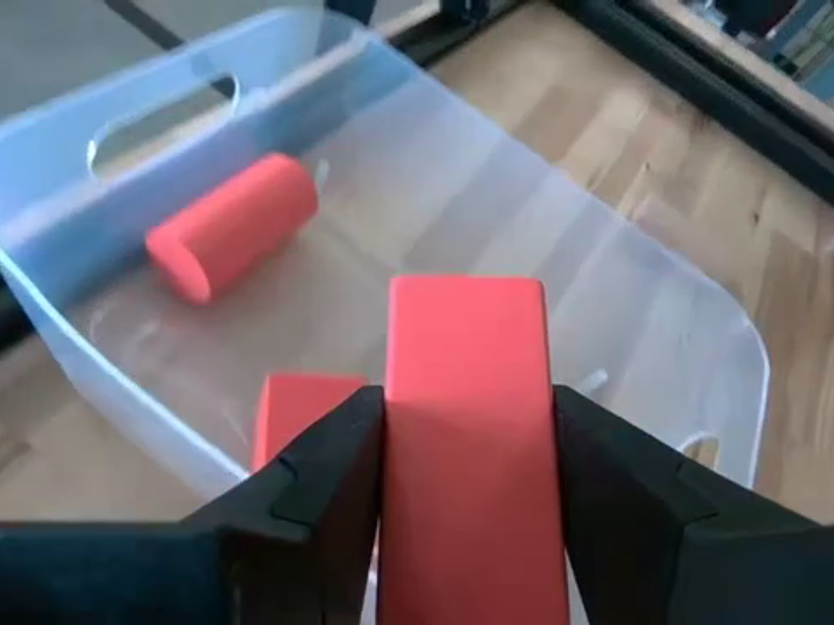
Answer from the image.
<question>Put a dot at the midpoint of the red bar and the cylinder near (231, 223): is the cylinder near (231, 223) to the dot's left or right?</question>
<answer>left</answer>
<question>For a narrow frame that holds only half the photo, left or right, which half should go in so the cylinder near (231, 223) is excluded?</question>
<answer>right</answer>
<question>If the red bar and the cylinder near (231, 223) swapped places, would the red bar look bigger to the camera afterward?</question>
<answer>no</answer>
